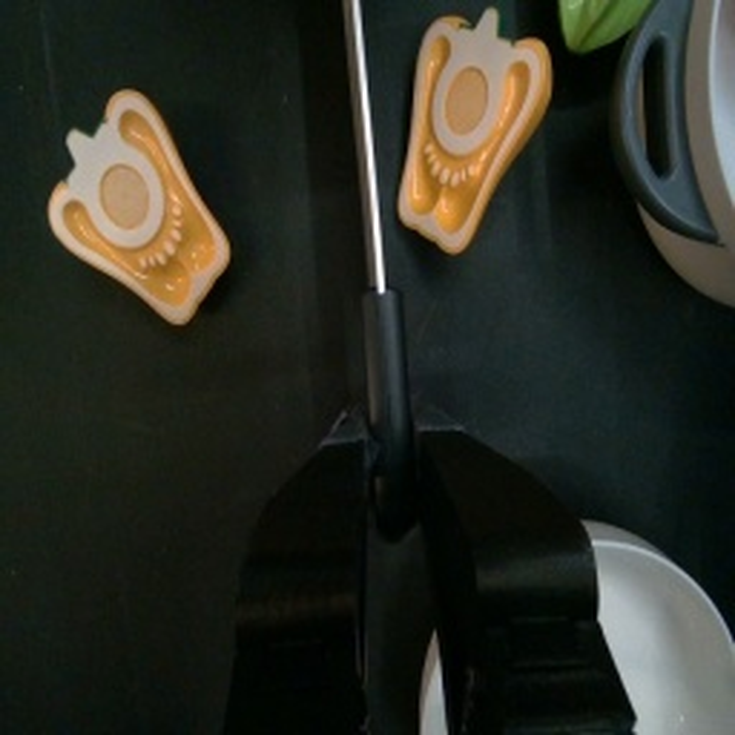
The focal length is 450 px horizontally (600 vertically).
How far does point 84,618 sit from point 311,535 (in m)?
0.175

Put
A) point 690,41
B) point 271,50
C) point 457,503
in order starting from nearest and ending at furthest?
point 457,503, point 690,41, point 271,50

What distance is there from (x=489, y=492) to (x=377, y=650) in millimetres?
135

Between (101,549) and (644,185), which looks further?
(101,549)

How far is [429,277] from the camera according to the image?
0.620 ft

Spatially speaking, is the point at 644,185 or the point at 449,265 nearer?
the point at 644,185

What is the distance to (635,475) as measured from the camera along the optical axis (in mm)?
194

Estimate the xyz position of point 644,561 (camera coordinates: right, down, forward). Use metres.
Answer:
(0.102, 0.055, 0.166)

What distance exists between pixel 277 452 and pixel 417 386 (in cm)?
6.3

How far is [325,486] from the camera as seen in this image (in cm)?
9.0

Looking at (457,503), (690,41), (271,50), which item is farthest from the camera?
(271,50)

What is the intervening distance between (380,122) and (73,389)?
153 millimetres

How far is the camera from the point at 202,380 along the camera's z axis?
19.0cm

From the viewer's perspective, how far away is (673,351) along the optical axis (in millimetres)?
192

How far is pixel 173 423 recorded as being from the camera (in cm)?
19.0

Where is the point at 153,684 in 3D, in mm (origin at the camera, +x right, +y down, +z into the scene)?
(-95, 105, 196)

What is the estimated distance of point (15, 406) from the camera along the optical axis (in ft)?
0.617

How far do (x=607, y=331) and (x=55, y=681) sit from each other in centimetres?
26.5

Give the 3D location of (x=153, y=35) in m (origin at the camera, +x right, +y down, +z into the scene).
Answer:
(-0.088, -0.100, 0.181)

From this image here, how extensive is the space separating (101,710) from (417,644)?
14.1cm

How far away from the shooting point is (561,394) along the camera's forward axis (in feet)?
0.632

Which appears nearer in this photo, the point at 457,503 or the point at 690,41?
the point at 457,503

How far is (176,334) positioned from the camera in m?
0.188
